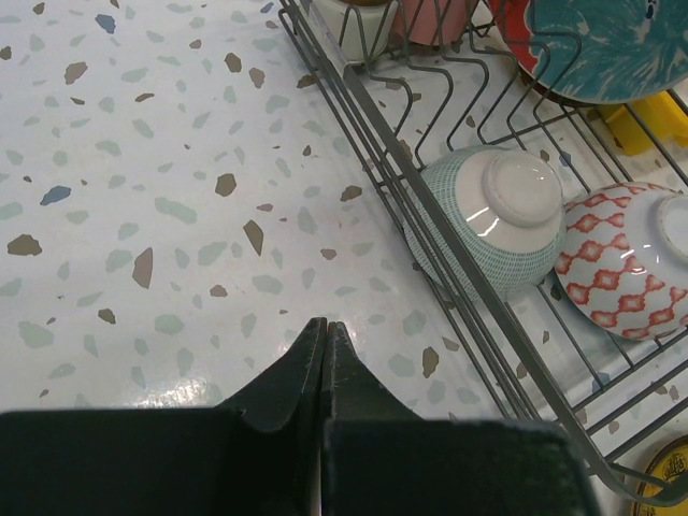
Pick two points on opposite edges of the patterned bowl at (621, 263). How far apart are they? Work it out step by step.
True size ~ 10.3 cm
Edges: (621, 184), (621, 335)
Size in pixels = 335 - 184 = 151 px
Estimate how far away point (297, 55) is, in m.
0.352
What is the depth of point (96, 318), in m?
0.255
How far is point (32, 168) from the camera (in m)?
0.280
